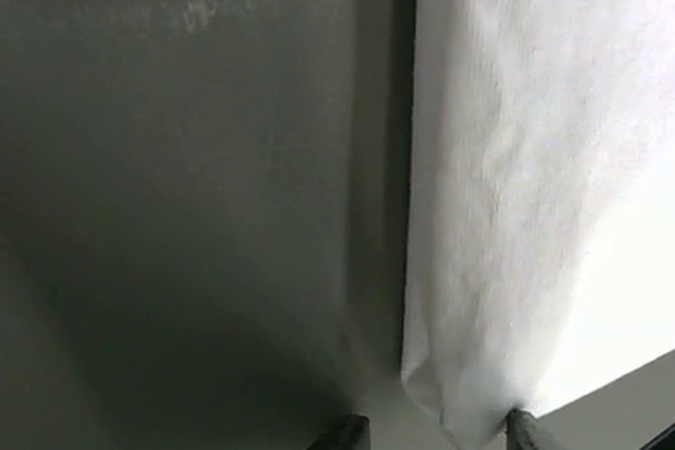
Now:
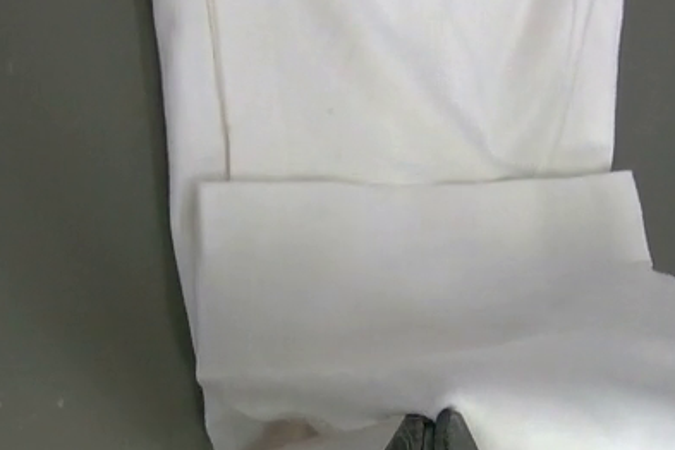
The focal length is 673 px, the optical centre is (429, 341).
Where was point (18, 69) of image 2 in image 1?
out of view
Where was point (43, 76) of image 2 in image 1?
out of view
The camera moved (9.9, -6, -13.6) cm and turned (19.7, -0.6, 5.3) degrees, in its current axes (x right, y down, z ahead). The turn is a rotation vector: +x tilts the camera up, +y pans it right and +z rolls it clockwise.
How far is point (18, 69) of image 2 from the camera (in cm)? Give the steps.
Match in image 1: out of view, so can't triangulate
Depth ~ 20.7 cm
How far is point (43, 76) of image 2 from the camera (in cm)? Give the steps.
Match in image 1: out of view, so can't triangulate
Depth ~ 21.1 cm
